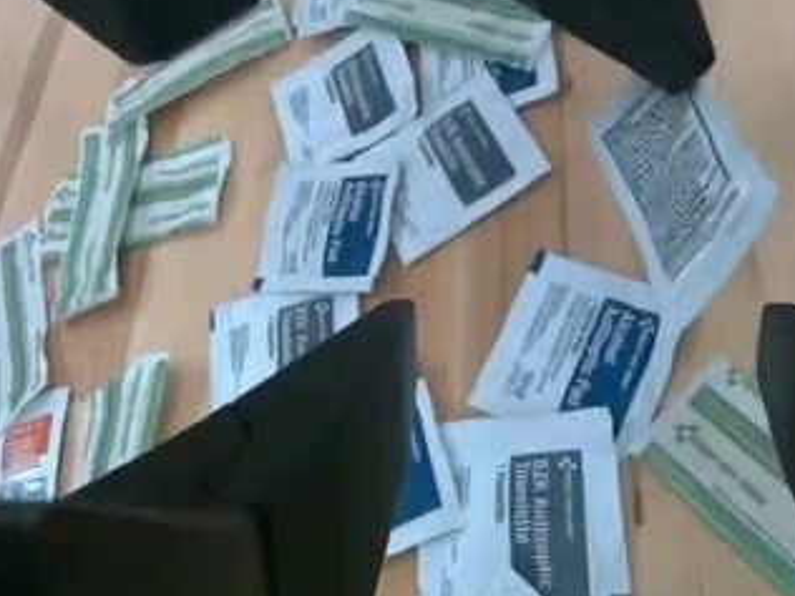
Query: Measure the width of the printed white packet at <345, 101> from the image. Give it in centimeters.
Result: ~5.6 cm.
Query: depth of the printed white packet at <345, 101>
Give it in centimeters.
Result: ~30.5 cm.
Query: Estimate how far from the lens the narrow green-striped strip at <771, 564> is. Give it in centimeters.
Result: ~18.9 cm.
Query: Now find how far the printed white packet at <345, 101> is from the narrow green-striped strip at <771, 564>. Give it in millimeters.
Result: ~207 mm.
